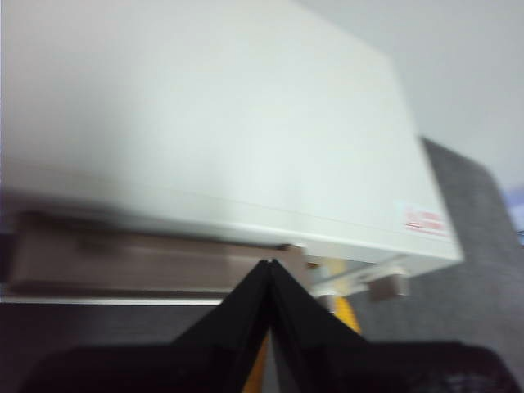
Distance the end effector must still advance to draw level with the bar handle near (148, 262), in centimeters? 3.0 centimeters
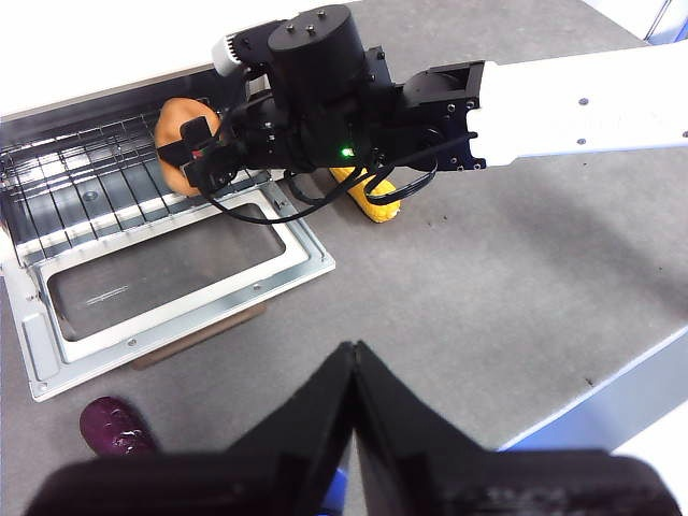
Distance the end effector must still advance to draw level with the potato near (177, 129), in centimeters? 37.6 centimeters
